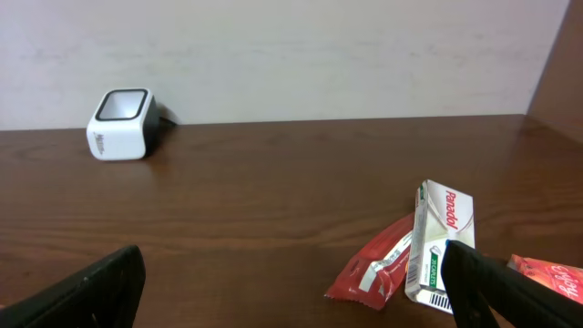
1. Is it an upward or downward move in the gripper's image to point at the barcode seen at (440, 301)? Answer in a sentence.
To be aimed dead at the barcode seen at (440, 301), I should move in my camera view down.
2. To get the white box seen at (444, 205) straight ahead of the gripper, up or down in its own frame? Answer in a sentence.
For pointing at the white box seen at (444, 205), the required vertical shift in the gripper's frame is down.
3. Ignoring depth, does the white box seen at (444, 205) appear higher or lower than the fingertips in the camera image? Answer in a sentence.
The white box seen at (444, 205) is higher in the camera image.
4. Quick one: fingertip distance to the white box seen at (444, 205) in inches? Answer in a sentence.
The distance separating the white box seen at (444, 205) from the fingertips is 10.3in.
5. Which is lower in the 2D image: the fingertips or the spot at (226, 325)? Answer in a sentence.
In the 2D image, the spot at (226, 325) appears lower than the fingertips.
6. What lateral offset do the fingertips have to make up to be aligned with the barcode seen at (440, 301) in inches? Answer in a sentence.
Laterally, the barcode seen at (440, 301) lies away from the gripper tips by 5.1in right.
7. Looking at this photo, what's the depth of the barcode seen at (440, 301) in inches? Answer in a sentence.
The z-distance from the camera to the barcode seen at (440, 301) is 9.8in.
